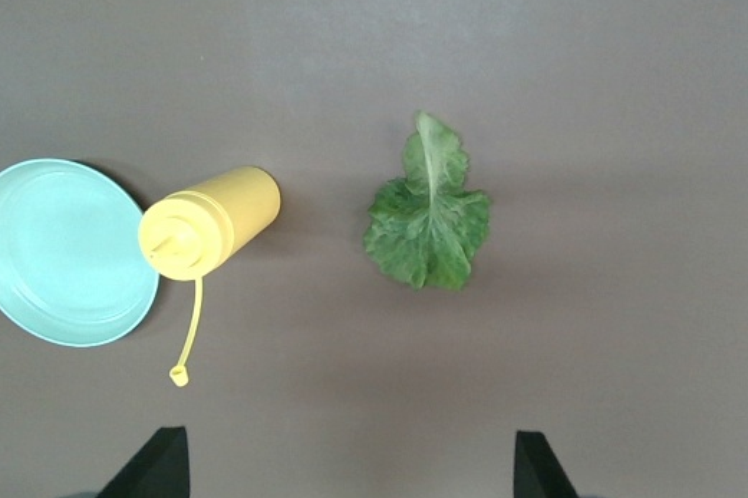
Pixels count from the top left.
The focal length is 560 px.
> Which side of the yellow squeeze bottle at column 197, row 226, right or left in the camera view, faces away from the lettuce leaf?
Left.
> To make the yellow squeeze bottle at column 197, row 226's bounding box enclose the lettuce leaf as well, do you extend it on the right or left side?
Right.
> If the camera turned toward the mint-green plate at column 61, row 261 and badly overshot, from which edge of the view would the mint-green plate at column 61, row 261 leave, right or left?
Right.
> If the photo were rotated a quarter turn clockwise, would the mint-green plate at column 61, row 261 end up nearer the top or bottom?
Top.
